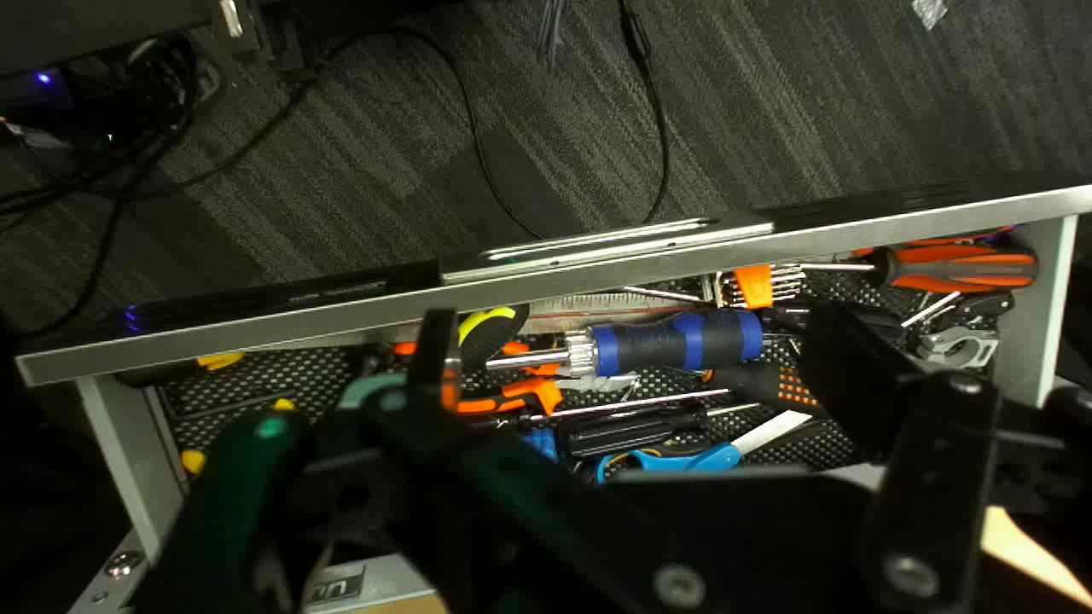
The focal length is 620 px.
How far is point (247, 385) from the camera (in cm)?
42.7
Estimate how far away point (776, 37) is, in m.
1.278
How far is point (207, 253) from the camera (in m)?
1.233
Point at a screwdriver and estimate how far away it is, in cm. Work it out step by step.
Pixel: (699, 339)
Endpoints: (488, 361), (762, 334)
Apparent size = √((762 − 488)² + (361 − 334)²) = 275 px
Actual size ≈ 18.5 cm
Distance from the camera = focal length × actual size ÷ apparent size = 620 × 18.5 ÷ 275 = 41.7 cm
